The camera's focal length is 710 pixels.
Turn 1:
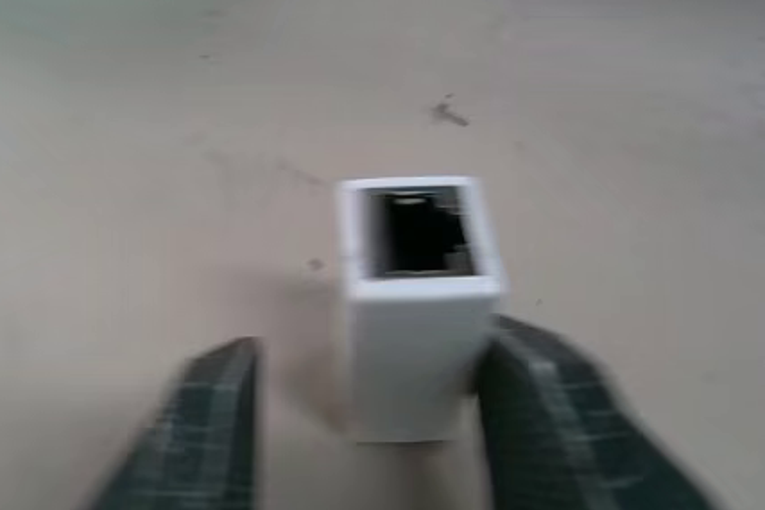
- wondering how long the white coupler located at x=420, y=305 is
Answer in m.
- about 0.037 m
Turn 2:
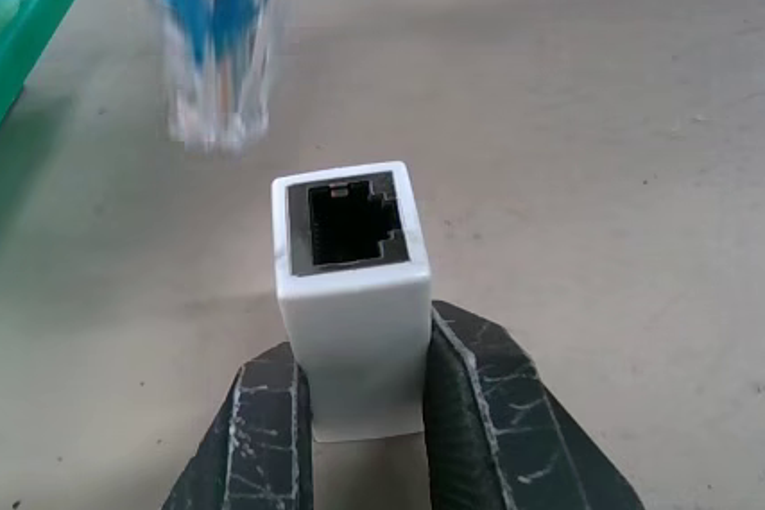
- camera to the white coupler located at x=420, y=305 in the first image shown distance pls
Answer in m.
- about 0.080 m
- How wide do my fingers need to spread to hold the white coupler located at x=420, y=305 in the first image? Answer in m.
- about 0.019 m
